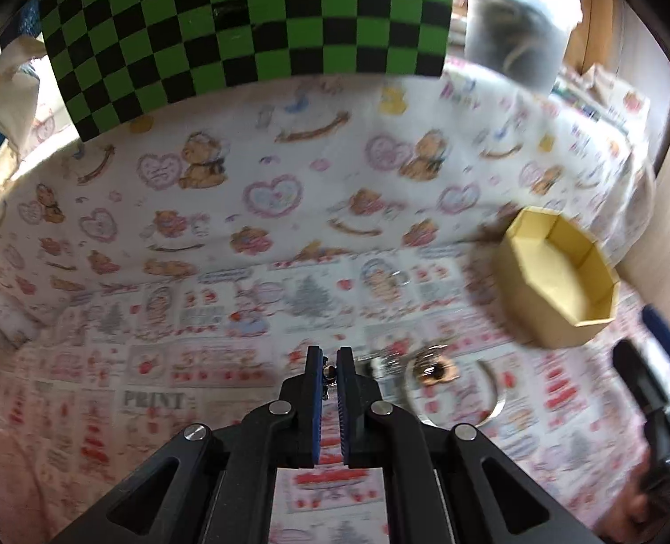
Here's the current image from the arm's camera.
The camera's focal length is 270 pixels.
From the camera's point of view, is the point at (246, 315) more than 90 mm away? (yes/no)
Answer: Yes
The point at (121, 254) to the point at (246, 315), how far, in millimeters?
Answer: The segment joining the point at (121, 254) and the point at (246, 315) has a length of 114 mm.
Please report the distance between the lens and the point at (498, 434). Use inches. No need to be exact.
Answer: The distance from the camera to the point at (498, 434) is 5 in.
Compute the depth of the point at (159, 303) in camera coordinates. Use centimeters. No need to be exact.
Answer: The range from the camera to the point at (159, 303) is 18 cm.
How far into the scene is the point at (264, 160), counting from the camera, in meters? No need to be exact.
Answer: The range from the camera to the point at (264, 160) is 0.14 m.
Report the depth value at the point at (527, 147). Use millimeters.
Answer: The point at (527, 147) sits 149 mm from the camera.
